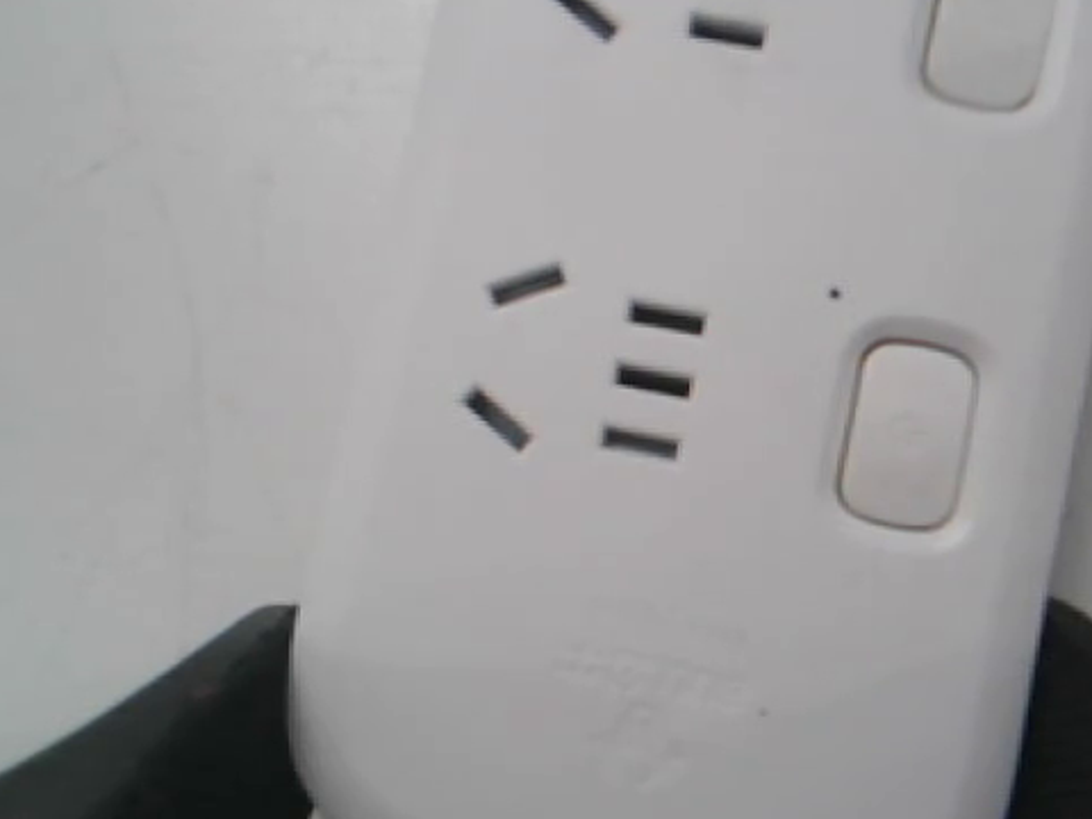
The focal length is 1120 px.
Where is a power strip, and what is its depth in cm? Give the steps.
Location: (676, 617)
Endpoints: (391, 336), (1071, 462)
Span in the image = √((1071 − 391)² + (462 − 336)²) = 692 px
True span ≈ 6.9 cm
Depth = focal length × true span ÷ span in the image = 1120 × 6.9 ÷ 692 = 11.2 cm
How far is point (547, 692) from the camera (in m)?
0.109
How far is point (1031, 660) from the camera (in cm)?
10.6
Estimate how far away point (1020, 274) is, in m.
0.108
